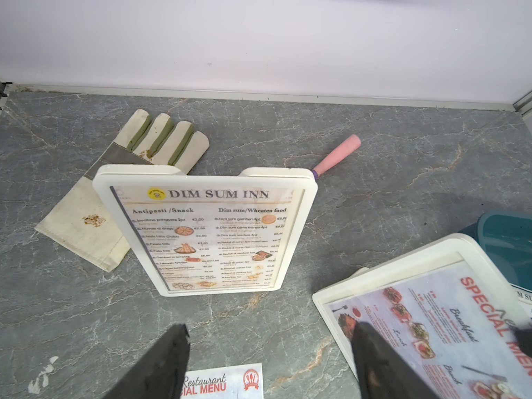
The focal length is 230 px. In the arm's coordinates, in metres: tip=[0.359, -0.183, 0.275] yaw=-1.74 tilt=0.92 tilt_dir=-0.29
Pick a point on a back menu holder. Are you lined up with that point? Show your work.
Back menu holder: at (207, 291)
Spot straight below the gripper: (237, 326)
Gap right in the picture ≈ -0.046 m
Gap up in the picture ≈ 0.043 m
Picture right, in the arm's axes = (cos(yaw), sin(yaw)) = (cos(-1.74), sin(-1.74)) = (-0.168, -0.986)
Picture up, in the arm's axes = (-sin(yaw), cos(yaw)) = (0.986, -0.168)
Move = gap right × picture right + gap up × picture up = -0.046 × (-0.168, -0.986) + 0.043 × (0.986, -0.168) = (0.050, 0.038) m
Goal = tip + move = (0.359, -0.183) + (0.050, 0.038) = (0.409, -0.145) m
Length of the move = √(0.050² + 0.038²) = 0.063 m
Lined up (within 0.02 m)? 0.063 ≥ 0.02, so no
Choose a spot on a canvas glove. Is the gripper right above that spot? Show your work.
Canvas glove: at (93, 219)
Spot straight below the gripper: (237, 326)
Gap right in the picture ≈ -0.223 m
Gap up in the picture ≈ 0.137 m
Picture right, in the arm's axes = (cos(yaw), sin(yaw)) = (cos(-1.74), sin(-1.74)) = (-0.168, -0.986)
Picture up, in the arm's axes = (-sin(yaw), cos(yaw)) = (0.986, -0.168)
Move = gap right × picture right + gap up × picture up = -0.223 × (-0.168, -0.986) + 0.137 × (0.986, -0.168) = (0.173, 0.197) m
Goal = tip + move = (0.359, -0.183) + (0.173, 0.197) = (0.532, 0.014) m
Length of the move = √(0.173² + 0.197²) = 0.262 m
Lined up (within 0.02 m)? 0.262 ≥ 0.02, so no
